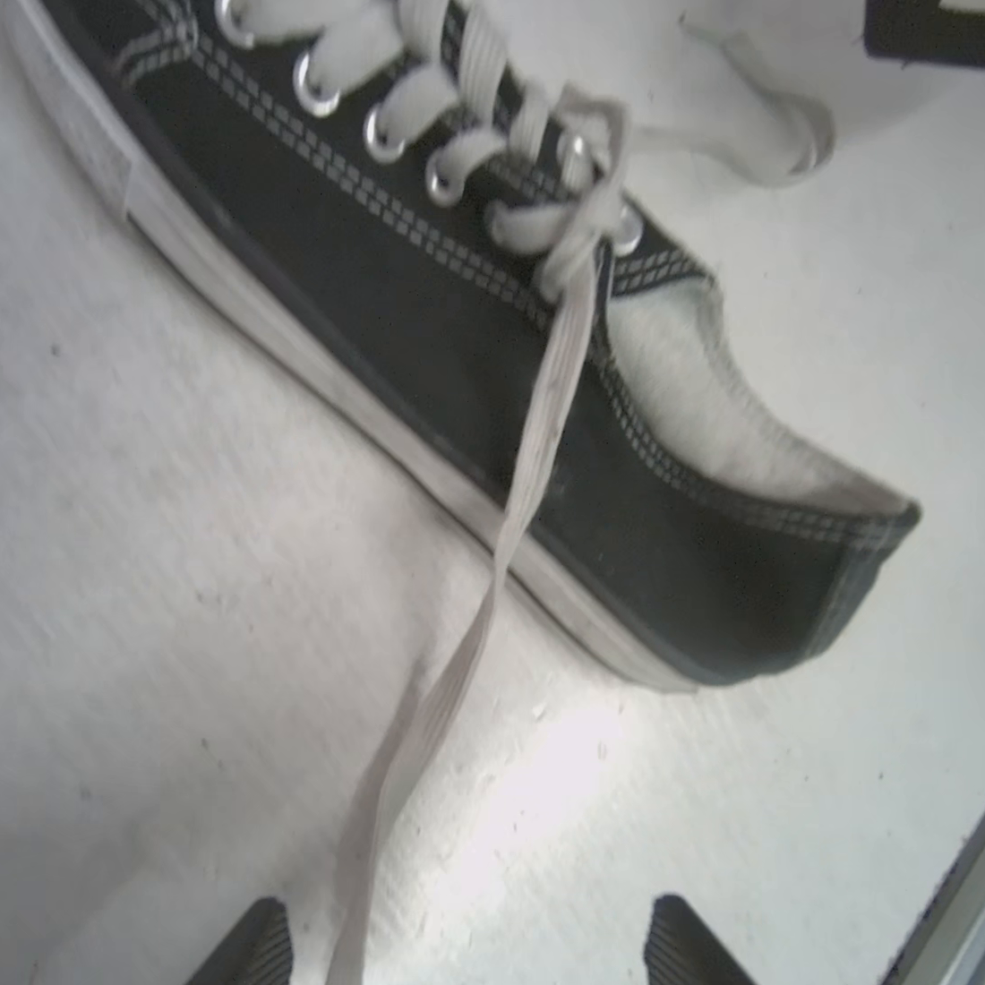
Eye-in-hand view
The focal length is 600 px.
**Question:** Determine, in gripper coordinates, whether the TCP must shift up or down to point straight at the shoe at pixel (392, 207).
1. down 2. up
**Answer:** 2. up

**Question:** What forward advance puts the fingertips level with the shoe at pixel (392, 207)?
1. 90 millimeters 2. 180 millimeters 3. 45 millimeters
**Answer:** 1. 90 millimeters

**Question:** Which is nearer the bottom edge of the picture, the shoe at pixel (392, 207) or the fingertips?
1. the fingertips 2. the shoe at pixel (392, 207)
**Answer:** 1. the fingertips

